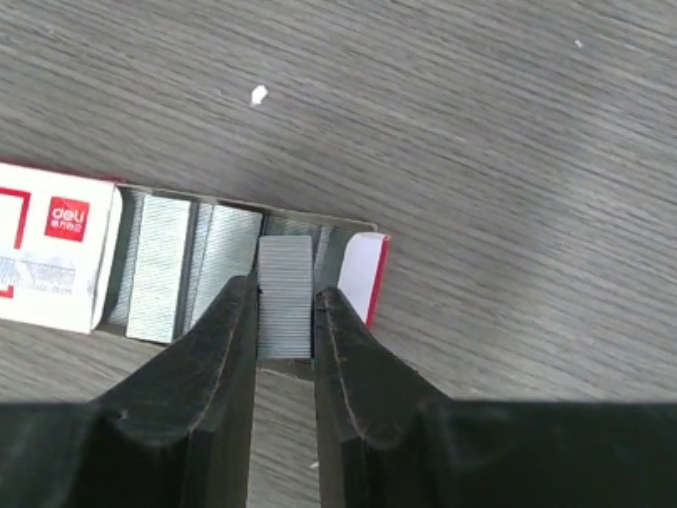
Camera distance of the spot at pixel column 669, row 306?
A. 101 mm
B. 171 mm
B
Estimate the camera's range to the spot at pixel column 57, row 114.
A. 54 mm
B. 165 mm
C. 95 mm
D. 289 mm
B
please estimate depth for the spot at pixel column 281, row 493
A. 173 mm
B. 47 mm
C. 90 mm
A
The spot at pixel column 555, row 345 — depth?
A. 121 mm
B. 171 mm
B
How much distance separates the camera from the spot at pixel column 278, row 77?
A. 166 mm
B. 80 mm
A
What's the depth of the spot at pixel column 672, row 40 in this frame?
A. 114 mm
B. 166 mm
B
